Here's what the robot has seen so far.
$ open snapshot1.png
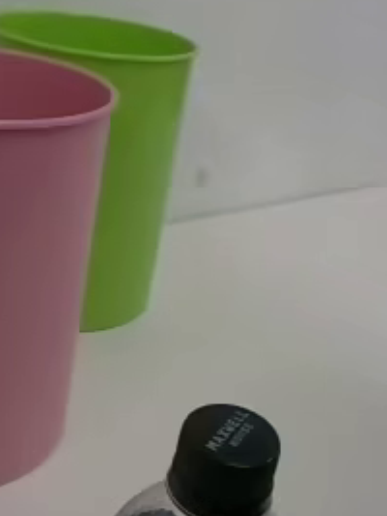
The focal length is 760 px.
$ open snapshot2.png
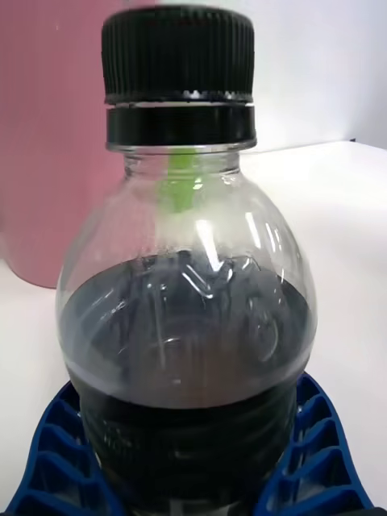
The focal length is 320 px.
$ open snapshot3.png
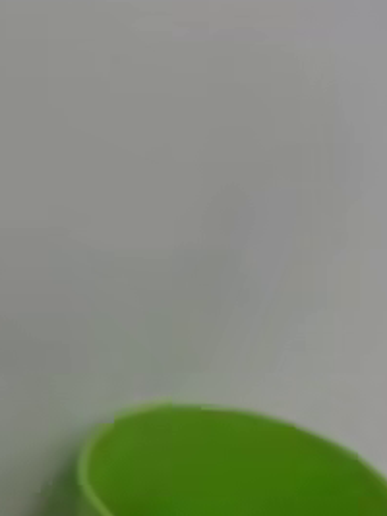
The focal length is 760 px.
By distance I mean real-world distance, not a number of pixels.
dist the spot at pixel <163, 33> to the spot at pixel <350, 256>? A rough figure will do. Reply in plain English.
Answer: Estimated: 21 cm.
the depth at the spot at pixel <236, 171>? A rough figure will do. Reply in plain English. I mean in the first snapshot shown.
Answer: It's 86 cm away.
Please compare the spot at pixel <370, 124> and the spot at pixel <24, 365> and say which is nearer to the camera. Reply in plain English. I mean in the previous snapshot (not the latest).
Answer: Closer: the spot at pixel <24, 365>
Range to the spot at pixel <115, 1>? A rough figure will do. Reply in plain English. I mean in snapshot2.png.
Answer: 19 cm, roughly.
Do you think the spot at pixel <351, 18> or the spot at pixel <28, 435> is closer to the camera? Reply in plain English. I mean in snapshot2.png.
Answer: I'd say the spot at pixel <28, 435>.
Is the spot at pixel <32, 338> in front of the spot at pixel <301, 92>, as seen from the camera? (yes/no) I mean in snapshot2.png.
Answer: yes
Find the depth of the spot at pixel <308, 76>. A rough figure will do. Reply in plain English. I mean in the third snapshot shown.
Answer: About 43 cm.
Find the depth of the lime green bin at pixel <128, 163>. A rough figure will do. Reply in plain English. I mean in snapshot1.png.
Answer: Close to 55 cm.
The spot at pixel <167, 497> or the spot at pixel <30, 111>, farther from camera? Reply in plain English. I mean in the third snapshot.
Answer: The spot at pixel <167, 497> sits farther back.
